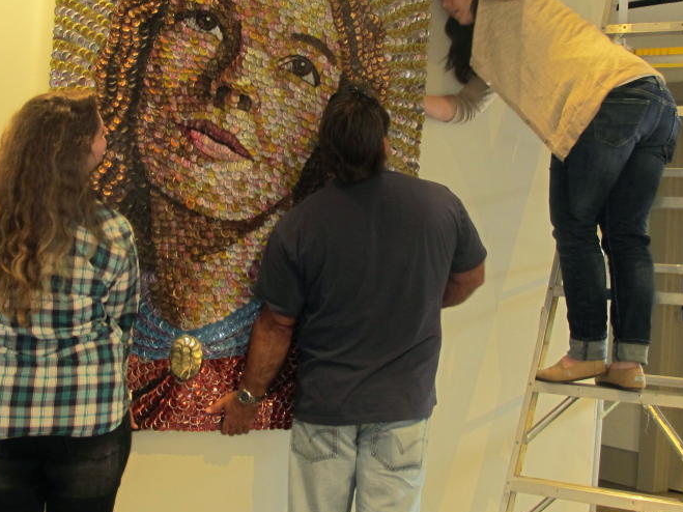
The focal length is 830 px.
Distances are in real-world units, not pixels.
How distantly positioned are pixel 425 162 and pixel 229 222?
0.66 metres

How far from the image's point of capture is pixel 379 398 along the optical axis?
190 cm

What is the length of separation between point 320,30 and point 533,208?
93 cm

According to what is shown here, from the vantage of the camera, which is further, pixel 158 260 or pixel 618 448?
pixel 618 448

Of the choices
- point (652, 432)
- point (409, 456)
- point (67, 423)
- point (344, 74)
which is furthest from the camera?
point (652, 432)

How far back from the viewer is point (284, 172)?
2238 mm

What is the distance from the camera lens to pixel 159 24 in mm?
2094

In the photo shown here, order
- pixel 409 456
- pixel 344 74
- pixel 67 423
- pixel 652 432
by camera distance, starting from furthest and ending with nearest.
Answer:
pixel 652 432
pixel 344 74
pixel 409 456
pixel 67 423

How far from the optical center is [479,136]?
2587 millimetres

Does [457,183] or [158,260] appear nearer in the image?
[158,260]

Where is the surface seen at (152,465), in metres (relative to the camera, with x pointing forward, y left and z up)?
(2.20, 0.49, -0.54)

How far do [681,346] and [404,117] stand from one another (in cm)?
276

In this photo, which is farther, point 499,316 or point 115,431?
point 499,316

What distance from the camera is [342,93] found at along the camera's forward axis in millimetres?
2263

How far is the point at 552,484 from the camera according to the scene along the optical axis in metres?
2.16

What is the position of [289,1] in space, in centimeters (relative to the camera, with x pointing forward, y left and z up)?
(223, 14, 69)

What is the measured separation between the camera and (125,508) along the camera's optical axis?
218 centimetres

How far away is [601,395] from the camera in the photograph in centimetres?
217

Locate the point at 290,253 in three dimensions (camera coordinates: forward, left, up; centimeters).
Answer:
(193, 12, 1)

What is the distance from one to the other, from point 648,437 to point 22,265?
372 centimetres

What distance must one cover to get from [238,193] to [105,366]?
67cm

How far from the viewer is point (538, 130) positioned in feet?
7.16

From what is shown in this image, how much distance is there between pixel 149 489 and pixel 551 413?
1.16 m
